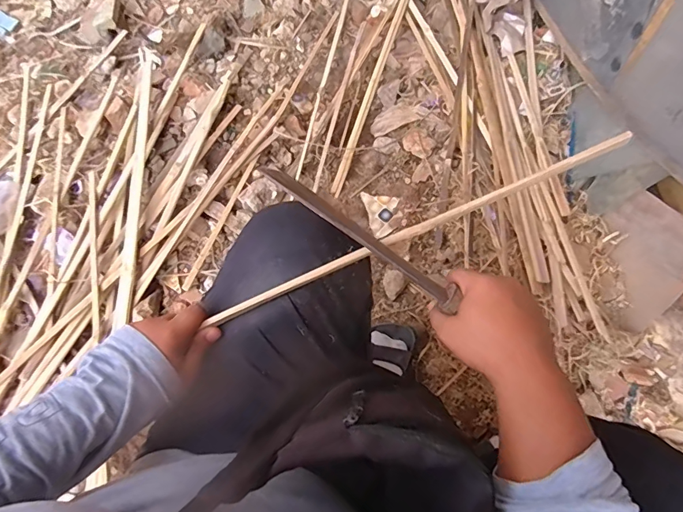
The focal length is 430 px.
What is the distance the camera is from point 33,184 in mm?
954

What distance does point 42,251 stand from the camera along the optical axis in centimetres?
87.9

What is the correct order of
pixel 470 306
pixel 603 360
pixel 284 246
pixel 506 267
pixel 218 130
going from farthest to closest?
pixel 218 130 > pixel 506 267 > pixel 603 360 > pixel 284 246 > pixel 470 306

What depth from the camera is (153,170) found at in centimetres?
98.3

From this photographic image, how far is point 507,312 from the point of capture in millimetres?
382

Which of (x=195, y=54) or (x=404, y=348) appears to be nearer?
(x=404, y=348)

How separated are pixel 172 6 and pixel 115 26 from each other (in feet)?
0.60

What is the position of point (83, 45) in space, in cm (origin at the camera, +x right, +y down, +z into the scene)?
(-69.6, -56.9, 116.8)

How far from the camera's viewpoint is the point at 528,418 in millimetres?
326

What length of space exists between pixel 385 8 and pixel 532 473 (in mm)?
1073

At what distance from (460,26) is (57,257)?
40.39 inches

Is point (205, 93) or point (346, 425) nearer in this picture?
point (346, 425)

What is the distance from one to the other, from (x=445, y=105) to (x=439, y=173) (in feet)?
0.54

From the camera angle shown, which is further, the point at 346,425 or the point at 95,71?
the point at 95,71

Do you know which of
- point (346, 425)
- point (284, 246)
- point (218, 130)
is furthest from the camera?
point (218, 130)

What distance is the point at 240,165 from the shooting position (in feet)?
3.07

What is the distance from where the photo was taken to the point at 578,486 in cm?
29.3

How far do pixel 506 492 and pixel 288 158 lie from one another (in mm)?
821

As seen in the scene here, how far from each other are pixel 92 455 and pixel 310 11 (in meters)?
1.15

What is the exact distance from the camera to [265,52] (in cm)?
111.2

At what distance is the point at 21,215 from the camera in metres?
0.92

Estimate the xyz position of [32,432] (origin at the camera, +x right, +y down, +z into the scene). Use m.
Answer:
(-0.254, 0.145, 0.357)

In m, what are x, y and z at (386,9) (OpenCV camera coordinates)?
(0.111, -0.603, 1.060)
